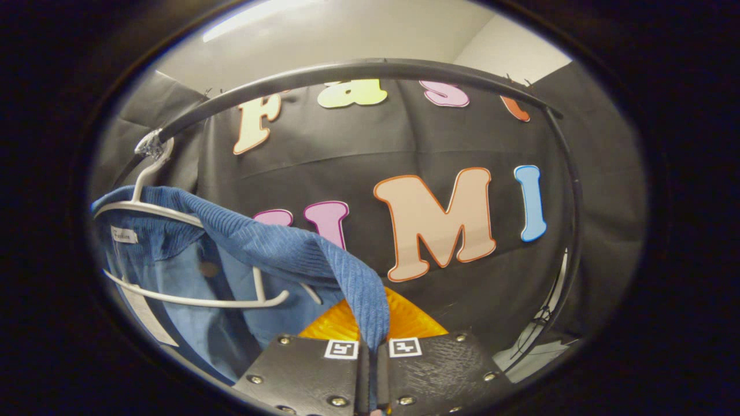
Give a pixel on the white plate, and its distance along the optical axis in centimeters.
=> There isn't a white plate in this view.
Tell me the distance between the camera and the surface at (278, 256). No need to be exact. Tell me briefly.
=> About 14 cm from the camera.
I want the one farther from the camera, the garment located at (277, 248) or the surface at (354, 233). Answer in a sentence.
=> The farther one is the surface at (354, 233).
